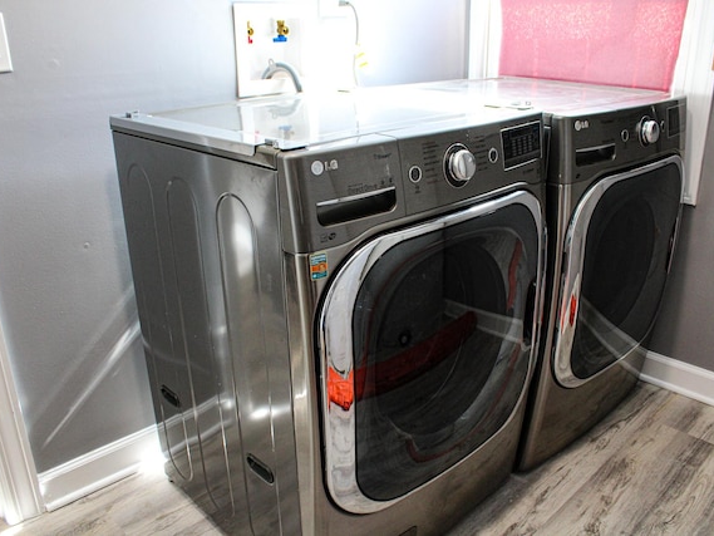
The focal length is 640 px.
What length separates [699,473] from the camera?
1699mm

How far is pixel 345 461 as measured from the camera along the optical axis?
3.78 ft

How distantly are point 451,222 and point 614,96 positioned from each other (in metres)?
0.88

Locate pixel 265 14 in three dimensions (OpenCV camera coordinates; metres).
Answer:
(-0.24, -0.66, 1.68)

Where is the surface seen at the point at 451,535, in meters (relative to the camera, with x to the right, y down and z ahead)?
(0.22, 0.63, 1.51)

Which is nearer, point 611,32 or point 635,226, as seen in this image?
point 635,226

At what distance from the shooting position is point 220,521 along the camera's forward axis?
60.1 inches

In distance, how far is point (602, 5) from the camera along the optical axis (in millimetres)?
1945

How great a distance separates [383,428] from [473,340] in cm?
29

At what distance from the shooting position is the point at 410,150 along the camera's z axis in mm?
1083

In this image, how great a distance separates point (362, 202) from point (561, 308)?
0.68 m

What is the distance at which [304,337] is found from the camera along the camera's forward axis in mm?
1029

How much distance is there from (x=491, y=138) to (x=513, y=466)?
93cm

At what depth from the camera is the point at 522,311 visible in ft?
4.62

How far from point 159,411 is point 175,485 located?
0.20 meters

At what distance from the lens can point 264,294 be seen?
1094 millimetres

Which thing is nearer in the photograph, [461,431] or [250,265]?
[250,265]

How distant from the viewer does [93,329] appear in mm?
1579

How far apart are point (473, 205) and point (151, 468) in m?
1.17

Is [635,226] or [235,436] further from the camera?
[635,226]

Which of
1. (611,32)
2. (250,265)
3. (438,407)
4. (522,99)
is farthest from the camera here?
(611,32)

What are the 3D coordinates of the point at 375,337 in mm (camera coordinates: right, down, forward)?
(33, 121, 1128)

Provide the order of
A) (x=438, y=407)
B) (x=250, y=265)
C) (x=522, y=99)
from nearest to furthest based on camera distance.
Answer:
1. (x=250, y=265)
2. (x=438, y=407)
3. (x=522, y=99)
